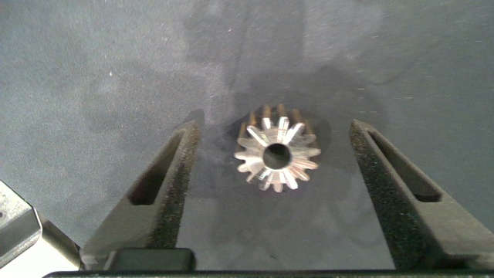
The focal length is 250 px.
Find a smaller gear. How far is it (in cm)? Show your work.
Position in the image: (275, 157)
Endpoints: (238, 140), (314, 156)
Span in pixels = sqrt((314 - 238)^2 + (156 - 140)^2) = 78 px
Real span ≈ 3.8 cm
Depth = focal length * real span / span in pixels = 250 * 3.8 / 78 = 12.2 cm
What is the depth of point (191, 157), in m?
0.12
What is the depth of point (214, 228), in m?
0.18
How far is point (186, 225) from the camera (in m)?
0.18
